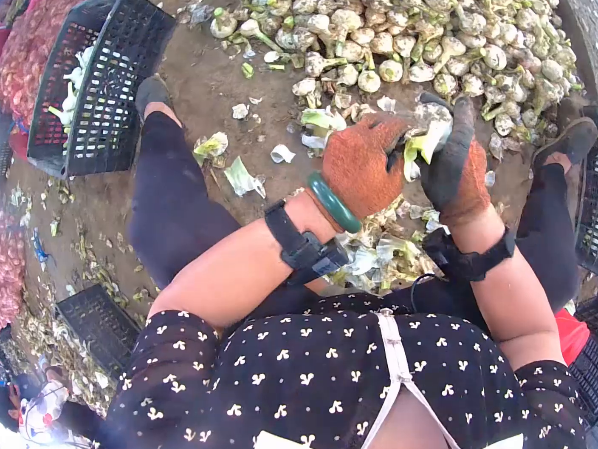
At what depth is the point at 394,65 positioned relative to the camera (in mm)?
445

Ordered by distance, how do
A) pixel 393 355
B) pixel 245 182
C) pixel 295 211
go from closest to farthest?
pixel 393 355 → pixel 295 211 → pixel 245 182

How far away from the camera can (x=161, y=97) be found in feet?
1.625

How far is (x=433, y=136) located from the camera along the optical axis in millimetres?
214

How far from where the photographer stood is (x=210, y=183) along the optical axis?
57.5 cm

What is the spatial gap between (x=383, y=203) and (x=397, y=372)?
144 millimetres

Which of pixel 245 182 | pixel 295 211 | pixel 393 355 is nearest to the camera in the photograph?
pixel 393 355

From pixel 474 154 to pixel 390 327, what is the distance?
0.583 feet

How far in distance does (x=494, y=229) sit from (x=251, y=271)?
0.239 metres

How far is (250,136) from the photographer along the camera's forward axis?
1.821 ft

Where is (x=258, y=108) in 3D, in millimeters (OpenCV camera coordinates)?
(-94, -257, 538)

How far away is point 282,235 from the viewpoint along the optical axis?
23.3 centimetres

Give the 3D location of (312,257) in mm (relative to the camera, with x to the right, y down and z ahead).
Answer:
(12, 31, 246)

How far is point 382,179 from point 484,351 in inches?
6.90

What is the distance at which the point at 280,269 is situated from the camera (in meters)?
0.241

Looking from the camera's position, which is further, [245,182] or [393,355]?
[245,182]

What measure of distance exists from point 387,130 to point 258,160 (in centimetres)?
40.4

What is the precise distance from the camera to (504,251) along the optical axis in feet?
0.655

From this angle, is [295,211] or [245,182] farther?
[245,182]

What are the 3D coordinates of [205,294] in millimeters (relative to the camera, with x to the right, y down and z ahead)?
(-90, 66, 232)

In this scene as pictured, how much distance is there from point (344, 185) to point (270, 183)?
14.58 inches

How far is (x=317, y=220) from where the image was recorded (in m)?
0.233
